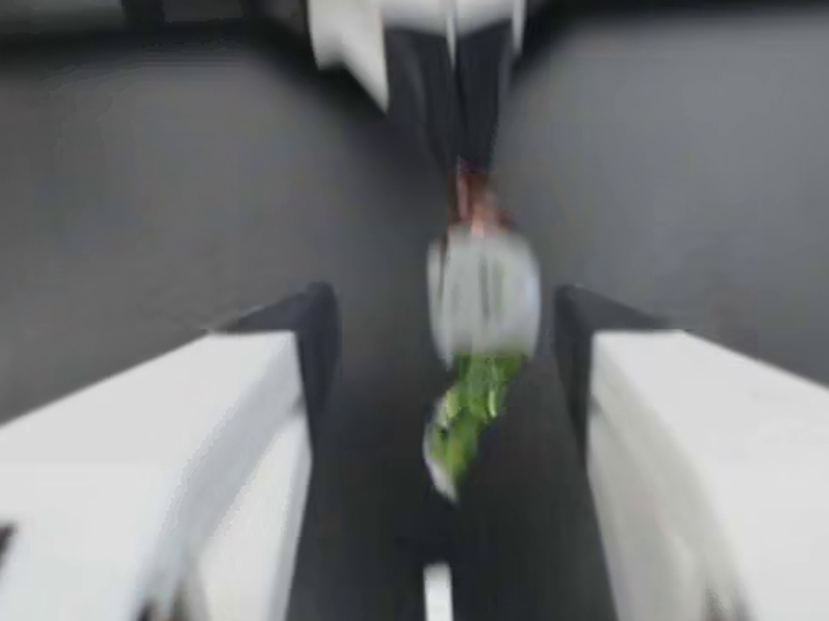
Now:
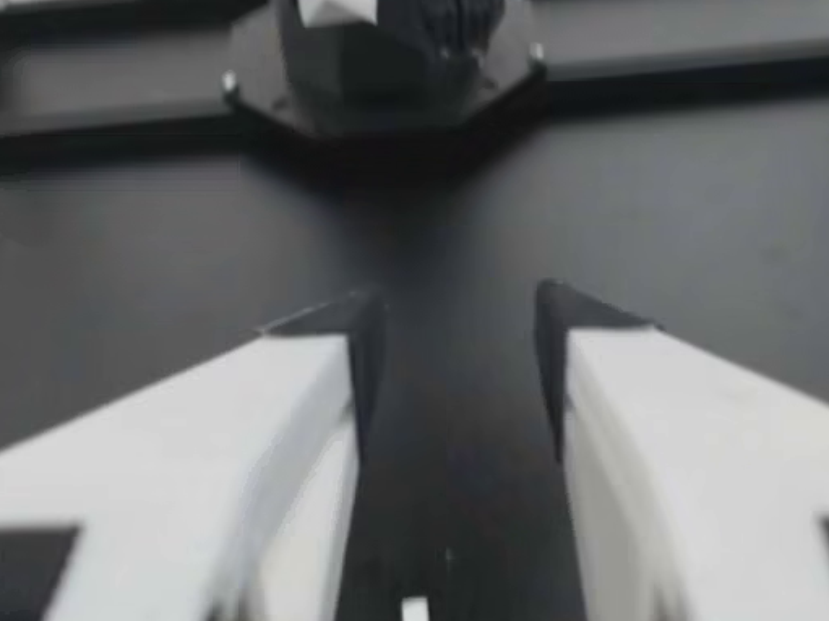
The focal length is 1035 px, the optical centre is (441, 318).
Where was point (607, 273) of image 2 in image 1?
[640, 199]
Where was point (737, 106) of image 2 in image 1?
[785, 5]
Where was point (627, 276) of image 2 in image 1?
[660, 203]
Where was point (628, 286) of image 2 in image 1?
[661, 215]
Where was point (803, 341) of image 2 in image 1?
out of view
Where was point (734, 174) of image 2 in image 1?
[778, 87]
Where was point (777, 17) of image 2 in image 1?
out of view
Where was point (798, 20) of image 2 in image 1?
out of view
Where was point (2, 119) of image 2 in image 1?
out of view
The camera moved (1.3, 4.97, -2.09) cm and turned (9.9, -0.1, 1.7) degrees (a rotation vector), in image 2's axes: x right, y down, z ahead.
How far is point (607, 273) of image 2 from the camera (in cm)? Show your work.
Match in image 1: (640, 199)
Lens distortion: small
Without the rotation = (640, 199) rotated by (-9.9, 0.1, -1.7) degrees = (640, 373)
Shift in y = 373 − 273 = 100 px
Pixels from centre = 373 − 318 = 55 px
Depth = (focal length × move down − pixels from centre × move ahead) ÷ shift = (1035 × 4.97 − 55 × (-2.09)) ÷ 100 = (5143.95 − (-114.95)) ÷ 100 = 5258.9 ÷ 100 = 52.6 cm
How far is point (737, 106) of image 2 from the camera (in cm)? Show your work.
Match in image 1: (785, 5)
Lens distortion: small
Without the rotation = (785, 5) rotated by (-9.9, 0.1, -1.7) degrees = (768, 183)
Shift in y = 183 − 106 = 77 px
Pixels from centre = 183 − 318 = -135 px
Depth = (focal length × move down − pixels from centre × move ahead) ÷ shift = (1035 × 4.97 − (-135) × (-2.09)) ÷ 77 = (5143.95 − 282.15) ÷ 77 = 4861.8 ÷ 77 = 63.1 cm
